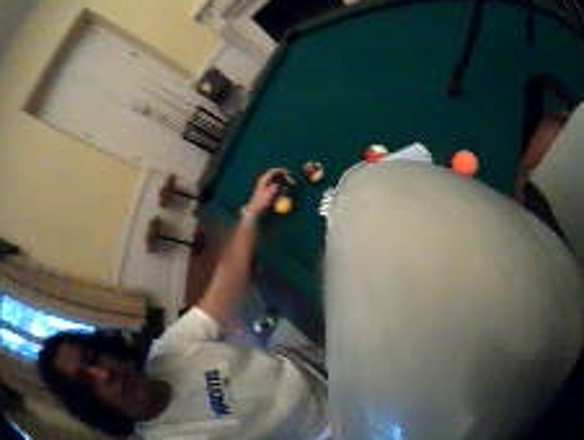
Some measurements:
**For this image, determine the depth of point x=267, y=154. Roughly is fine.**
Around 77 centimetres.

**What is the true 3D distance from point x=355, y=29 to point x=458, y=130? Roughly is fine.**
Roughly 69 centimetres in a straight line.

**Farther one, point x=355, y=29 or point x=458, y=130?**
point x=355, y=29

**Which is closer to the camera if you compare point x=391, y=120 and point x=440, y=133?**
That's point x=440, y=133.

